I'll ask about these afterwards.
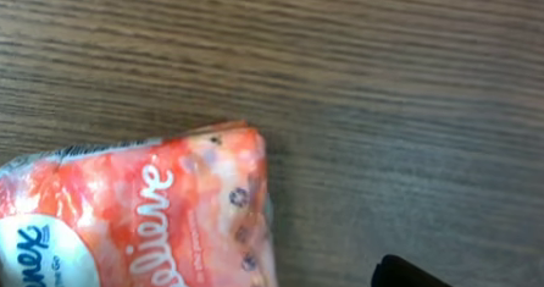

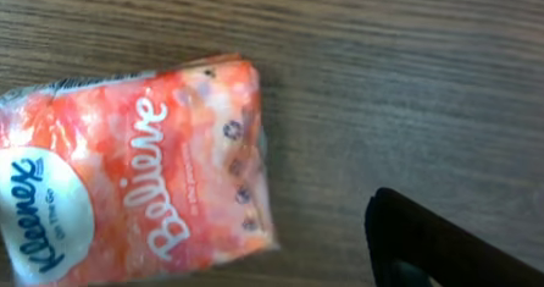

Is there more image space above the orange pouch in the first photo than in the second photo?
Yes
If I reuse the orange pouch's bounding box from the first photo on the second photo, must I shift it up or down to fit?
Up
